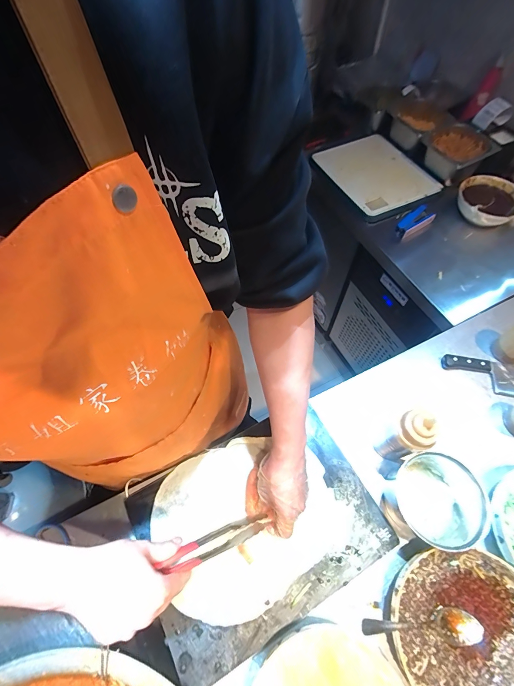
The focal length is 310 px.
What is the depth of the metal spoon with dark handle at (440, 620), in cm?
44.7
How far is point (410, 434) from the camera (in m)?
0.515
